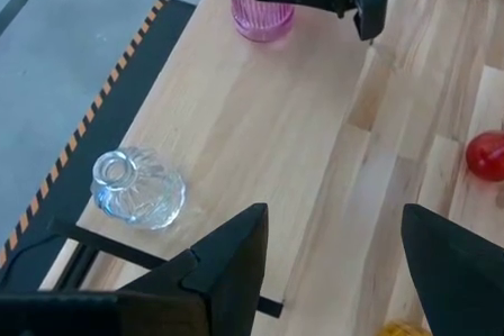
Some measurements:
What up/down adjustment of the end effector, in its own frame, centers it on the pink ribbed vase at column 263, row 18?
62 millimeters up
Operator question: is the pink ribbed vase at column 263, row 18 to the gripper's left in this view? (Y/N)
Y
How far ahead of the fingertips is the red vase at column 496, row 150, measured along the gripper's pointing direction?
~333 millimeters
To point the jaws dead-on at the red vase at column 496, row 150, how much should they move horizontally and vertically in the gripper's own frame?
225 millimeters to the right / 91 millimeters down
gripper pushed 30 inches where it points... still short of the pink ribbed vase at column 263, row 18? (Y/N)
N
